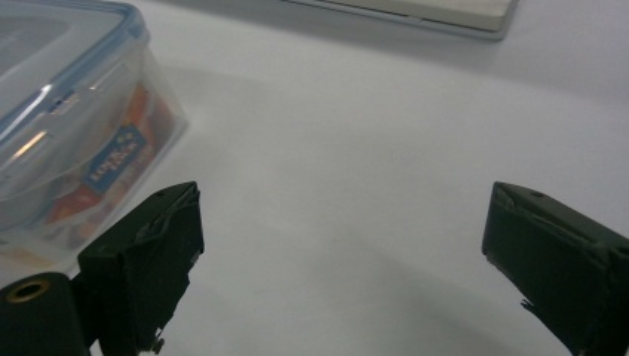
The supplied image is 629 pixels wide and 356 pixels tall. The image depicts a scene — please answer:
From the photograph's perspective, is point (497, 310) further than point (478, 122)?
No

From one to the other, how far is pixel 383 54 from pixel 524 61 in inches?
3.42

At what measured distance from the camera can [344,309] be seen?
5.14 inches

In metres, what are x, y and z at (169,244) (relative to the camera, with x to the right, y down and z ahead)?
(-0.033, 0.015, 0.073)

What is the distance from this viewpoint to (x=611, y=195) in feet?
0.469

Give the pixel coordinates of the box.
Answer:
[67, 126]

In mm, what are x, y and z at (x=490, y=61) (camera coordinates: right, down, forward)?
(111, -73, 203)

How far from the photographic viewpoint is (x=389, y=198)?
0.157m

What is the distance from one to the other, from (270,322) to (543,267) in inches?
3.90

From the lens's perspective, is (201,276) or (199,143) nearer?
(201,276)

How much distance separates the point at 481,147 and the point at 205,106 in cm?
16.8

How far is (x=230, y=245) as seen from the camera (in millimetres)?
152

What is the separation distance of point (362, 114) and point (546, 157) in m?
0.096

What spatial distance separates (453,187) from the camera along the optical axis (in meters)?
0.155

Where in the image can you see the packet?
(117, 152)

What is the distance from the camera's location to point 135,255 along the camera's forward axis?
0.203 feet

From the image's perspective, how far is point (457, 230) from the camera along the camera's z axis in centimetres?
14.3

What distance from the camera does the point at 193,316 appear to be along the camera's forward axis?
0.444 feet
